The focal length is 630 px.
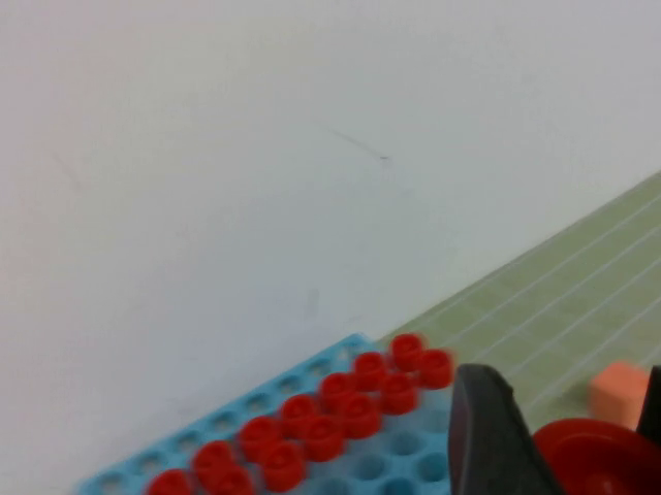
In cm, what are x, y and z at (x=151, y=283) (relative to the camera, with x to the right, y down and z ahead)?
(-14.6, 2.4, 50.8)

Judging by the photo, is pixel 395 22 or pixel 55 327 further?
pixel 395 22

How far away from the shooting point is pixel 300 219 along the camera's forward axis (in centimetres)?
57.3

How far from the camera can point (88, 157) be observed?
0.454 meters

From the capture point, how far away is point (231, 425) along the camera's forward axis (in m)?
0.539

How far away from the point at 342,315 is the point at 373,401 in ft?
0.625

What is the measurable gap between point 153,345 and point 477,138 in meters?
0.396

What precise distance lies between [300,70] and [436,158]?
189 mm

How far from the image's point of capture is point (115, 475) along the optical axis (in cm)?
51.7

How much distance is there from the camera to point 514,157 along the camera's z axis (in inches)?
28.36

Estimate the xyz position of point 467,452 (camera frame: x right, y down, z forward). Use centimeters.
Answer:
(1.7, 2.6, 8.1)

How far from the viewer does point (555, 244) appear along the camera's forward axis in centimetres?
82.3

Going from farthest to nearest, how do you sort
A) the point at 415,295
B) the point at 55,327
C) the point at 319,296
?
the point at 415,295 > the point at 319,296 > the point at 55,327

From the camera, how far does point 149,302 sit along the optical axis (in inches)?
20.17

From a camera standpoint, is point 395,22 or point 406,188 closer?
point 395,22

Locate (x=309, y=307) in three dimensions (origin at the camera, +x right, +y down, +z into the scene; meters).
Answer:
(-0.023, 0.053, 0.610)

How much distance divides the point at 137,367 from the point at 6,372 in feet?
0.321

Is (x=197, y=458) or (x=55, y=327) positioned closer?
(x=197, y=458)

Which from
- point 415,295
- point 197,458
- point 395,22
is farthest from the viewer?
point 415,295

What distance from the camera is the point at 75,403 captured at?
1.647 feet

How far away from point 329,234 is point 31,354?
0.891 ft

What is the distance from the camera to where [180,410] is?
1.838ft

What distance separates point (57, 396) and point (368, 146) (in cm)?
34.2
